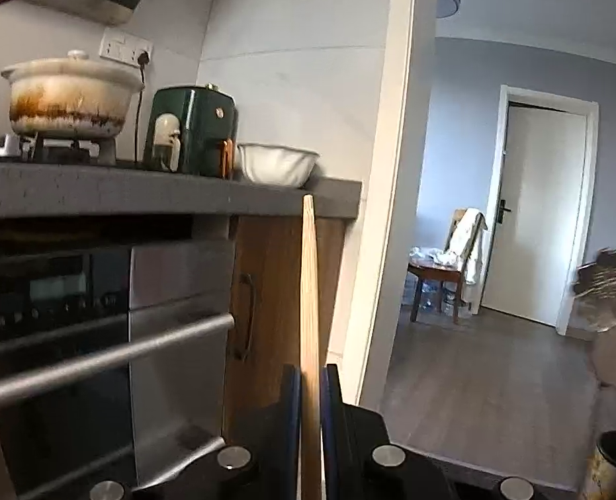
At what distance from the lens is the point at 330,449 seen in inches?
3.09

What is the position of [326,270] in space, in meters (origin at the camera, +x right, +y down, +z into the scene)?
(0.043, 0.047, 0.948)

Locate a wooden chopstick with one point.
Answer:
(308, 277)

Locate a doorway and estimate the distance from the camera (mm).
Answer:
(536, 204), 3215 mm

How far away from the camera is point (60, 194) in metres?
0.313

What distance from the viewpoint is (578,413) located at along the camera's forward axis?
1594 millimetres

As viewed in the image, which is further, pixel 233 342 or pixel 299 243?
pixel 299 243

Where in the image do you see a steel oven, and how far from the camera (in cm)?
(47, 349), 34.5 cm

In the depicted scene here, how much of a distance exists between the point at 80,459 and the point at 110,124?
507 mm

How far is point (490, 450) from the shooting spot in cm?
126.8

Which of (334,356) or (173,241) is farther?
(334,356)

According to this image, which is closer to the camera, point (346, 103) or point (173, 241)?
point (173, 241)

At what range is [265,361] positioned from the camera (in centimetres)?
75.3

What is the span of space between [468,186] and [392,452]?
11.751 feet

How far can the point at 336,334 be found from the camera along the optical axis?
1021mm

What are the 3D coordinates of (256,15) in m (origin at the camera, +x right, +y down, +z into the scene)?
(-0.154, -0.714, 1.084)

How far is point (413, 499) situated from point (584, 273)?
0.294ft

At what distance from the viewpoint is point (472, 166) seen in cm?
330.1

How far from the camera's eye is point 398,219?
1.017 m

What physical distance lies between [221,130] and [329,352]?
650 mm
